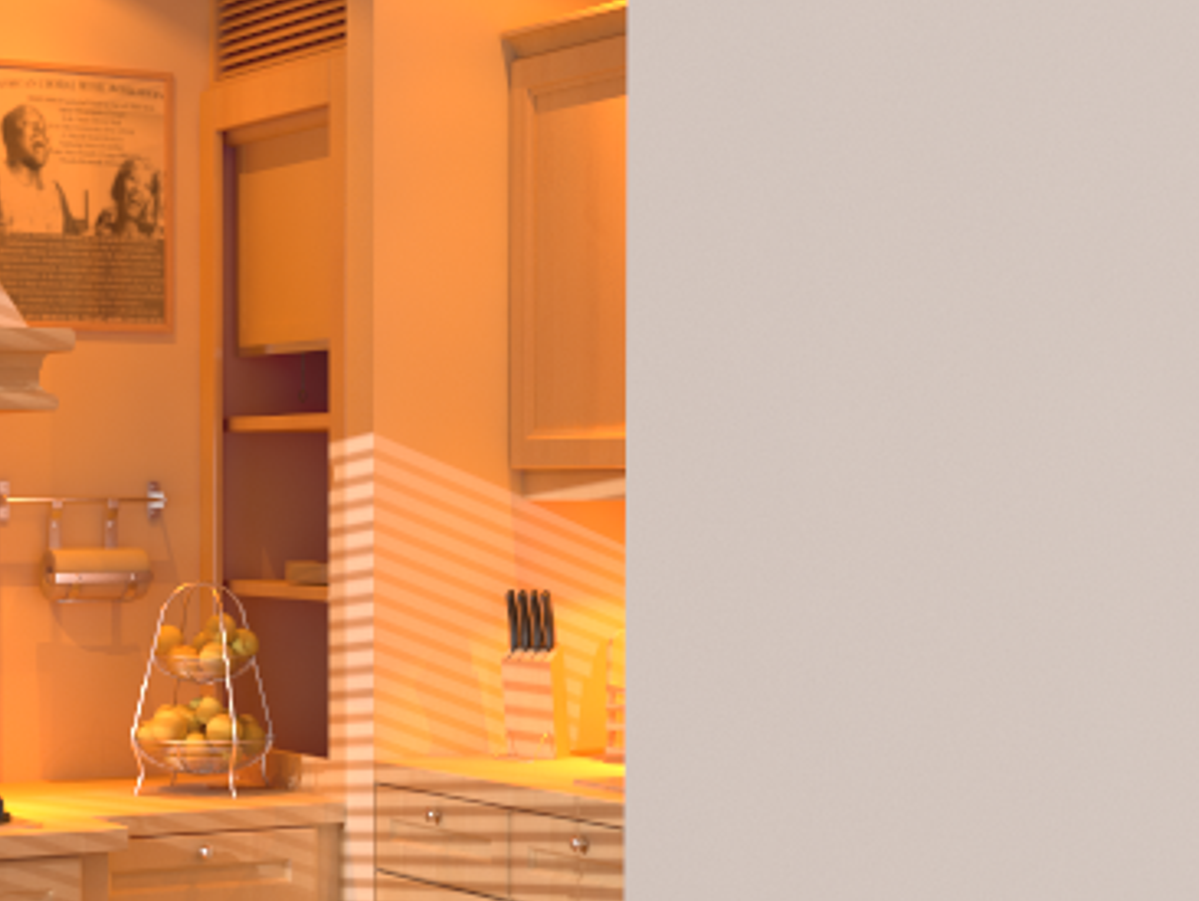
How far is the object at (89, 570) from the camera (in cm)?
536.6
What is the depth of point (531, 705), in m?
4.980
